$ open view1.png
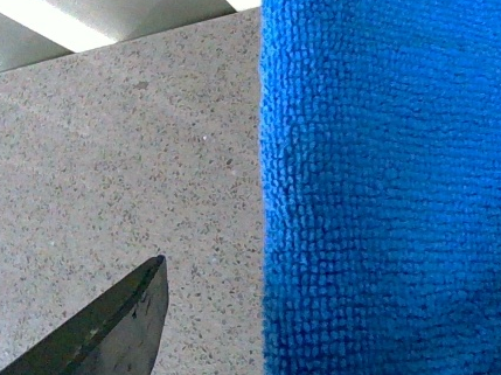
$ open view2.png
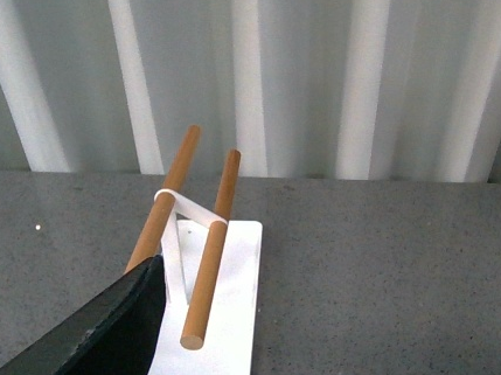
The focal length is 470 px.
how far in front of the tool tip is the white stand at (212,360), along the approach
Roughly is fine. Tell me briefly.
Close to 191 millimeters.
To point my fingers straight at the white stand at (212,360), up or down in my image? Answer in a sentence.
Go down.
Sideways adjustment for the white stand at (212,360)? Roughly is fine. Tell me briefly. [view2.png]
92 millimeters to the left, more or less.
